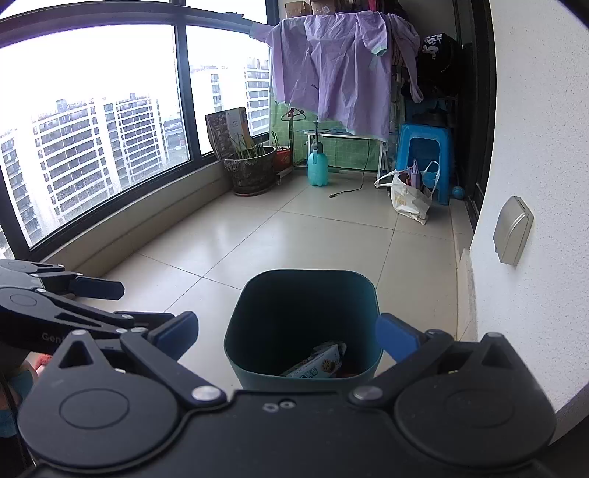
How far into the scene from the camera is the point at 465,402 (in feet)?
0.158

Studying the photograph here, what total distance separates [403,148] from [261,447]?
4.786ft

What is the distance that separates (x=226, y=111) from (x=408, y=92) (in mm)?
1101

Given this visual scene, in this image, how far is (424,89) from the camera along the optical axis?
1184mm

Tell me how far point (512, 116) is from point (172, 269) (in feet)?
3.788

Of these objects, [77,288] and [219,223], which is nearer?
[77,288]

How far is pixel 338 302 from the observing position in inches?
19.00

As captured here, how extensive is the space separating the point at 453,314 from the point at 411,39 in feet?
4.313

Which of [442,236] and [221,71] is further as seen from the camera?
[221,71]

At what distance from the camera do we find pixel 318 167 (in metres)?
1.498

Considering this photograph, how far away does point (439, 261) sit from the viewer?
35.92 inches

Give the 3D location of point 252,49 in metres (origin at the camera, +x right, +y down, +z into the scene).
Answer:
(-0.314, -1.466, 1.524)

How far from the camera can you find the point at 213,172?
1460 millimetres

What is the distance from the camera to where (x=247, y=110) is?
170.4 centimetres

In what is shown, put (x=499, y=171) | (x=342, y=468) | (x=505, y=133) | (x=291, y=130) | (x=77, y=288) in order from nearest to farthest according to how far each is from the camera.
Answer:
(x=342, y=468) → (x=77, y=288) → (x=505, y=133) → (x=499, y=171) → (x=291, y=130)

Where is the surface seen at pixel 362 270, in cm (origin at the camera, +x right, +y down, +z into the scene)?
(22.3, 5.3, 91.0)

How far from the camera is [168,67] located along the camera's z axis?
1.062m

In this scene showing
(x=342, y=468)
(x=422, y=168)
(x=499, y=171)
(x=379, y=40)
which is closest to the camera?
(x=342, y=468)

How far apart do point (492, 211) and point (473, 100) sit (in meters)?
0.766

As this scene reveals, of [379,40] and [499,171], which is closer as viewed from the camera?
[499,171]

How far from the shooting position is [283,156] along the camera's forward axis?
165.7 centimetres

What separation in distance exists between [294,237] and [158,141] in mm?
866

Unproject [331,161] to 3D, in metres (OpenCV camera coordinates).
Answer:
(0.242, -0.650, 1.816)
